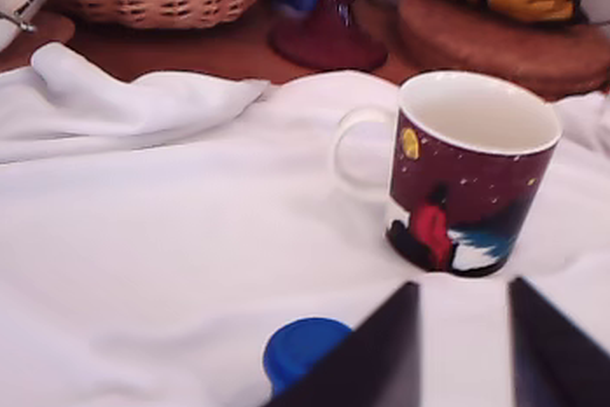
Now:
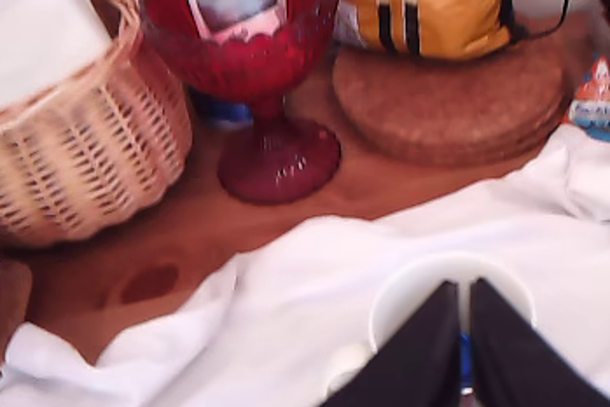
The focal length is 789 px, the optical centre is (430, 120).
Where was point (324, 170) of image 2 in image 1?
[367, 61]
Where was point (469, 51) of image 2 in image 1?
[533, 9]
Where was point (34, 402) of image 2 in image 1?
[40, 101]
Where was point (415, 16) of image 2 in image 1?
out of view
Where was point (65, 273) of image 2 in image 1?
[102, 49]
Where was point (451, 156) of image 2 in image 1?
hidden
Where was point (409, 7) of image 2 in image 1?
out of view
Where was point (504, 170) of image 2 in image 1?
hidden
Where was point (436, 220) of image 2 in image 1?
hidden
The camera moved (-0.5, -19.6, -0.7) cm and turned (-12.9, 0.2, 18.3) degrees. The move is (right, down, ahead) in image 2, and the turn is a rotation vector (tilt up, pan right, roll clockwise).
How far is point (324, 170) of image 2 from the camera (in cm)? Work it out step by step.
Same point in image 1: (367, 61)
Lens distortion: small
Without the rotation = (367, 61) rotated by (12.9, -0.2, -18.3) degrees = (317, -96)
Parallax in y = -96 - 170 = -266 px
Pixels from centre = -96 - 120 = -216 px
Depth = (focal length * move down - pixels from centre * move ahead) / parallax = (789 * (-19.6) - (-216) * (-0.7)) / (-266) = (-15464.4 - 151.2) / (-266) = -15615.6 / (-266) = 58.7 cm
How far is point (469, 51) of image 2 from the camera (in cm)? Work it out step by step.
Same point in image 1: (533, 9)
Lens distortion: small
Without the rotation = (533, 9) rotated by (12.9, -0.2, -18.3) degrees = (465, -207)
Parallax in y = -207 - 51 = -258 px
Pixels from centre = -207 - 120 = -327 px
Depth = (focal length * move down - pixels from centre * move ahead) / parallax = (789 * (-19.6) - (-327) * (-0.7)) / (-258) = (-15464.4 - 228.9) / (-258) = -15693.3 / (-258) = 60.8 cm
